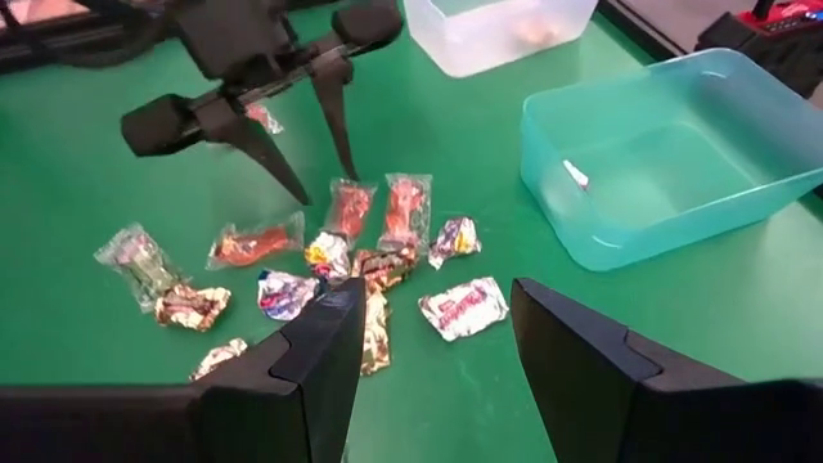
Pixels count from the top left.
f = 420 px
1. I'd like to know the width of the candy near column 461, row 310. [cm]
3.2
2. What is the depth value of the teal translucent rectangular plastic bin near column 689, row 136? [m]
0.357
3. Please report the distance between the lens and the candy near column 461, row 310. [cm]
27.2
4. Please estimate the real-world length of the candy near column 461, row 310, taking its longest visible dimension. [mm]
50
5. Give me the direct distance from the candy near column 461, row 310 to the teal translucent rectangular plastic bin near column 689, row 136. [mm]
260
